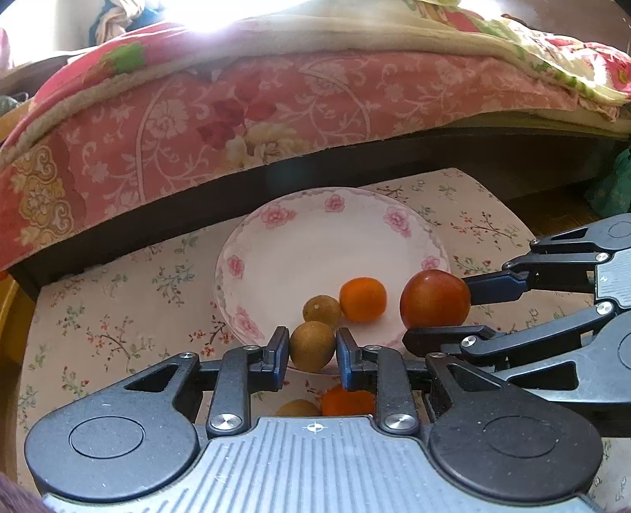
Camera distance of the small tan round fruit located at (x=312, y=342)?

around 13.9 cm

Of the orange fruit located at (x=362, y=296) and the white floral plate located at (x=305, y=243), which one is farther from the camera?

the white floral plate

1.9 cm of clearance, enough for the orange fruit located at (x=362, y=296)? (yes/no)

no

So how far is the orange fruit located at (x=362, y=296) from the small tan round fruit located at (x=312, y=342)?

around 7.0 cm

